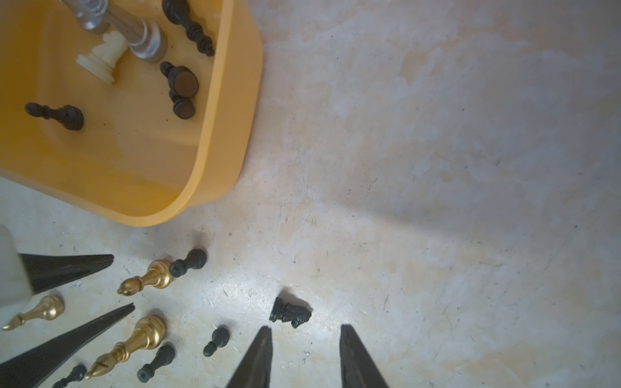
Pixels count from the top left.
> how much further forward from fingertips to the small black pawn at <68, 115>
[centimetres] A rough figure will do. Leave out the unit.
15
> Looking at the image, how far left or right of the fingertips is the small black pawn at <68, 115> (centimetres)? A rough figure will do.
22 left
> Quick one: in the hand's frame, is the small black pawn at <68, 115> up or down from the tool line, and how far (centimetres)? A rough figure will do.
7 up
